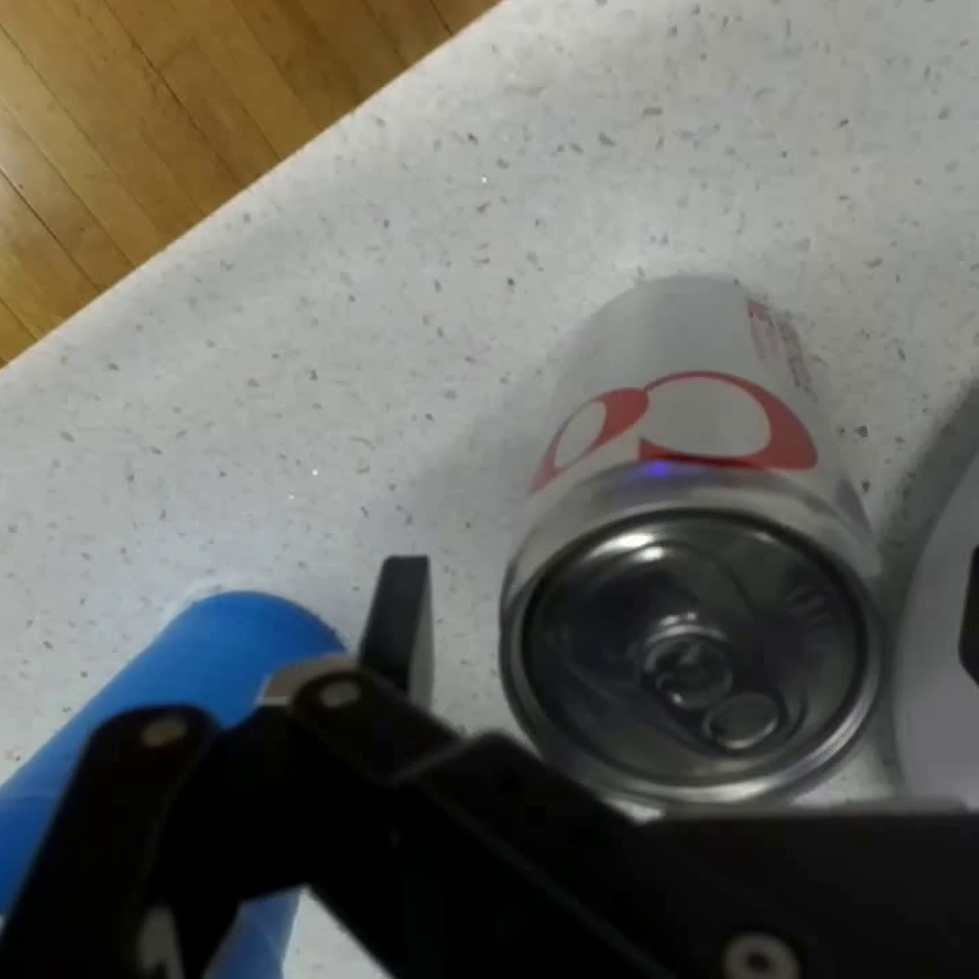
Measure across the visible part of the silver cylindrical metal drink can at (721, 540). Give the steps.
Real size ≈ 4.9 cm
Edges: (522, 540), (873, 540)
Size in pixels = 873 − 522 = 351 px
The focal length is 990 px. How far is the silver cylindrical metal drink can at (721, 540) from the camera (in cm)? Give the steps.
Depth = focal length × real size ÷ size in pixels = 990 × 4.9 ÷ 351 = 13.8 cm
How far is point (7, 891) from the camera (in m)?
0.17
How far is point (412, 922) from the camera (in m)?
0.10
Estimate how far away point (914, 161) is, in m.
0.20
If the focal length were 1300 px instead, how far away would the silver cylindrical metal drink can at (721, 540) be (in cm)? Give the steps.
Depth = focal length × real size ÷ size in pixels = 1300 × 4.9 ÷ 351 = 18.1 cm
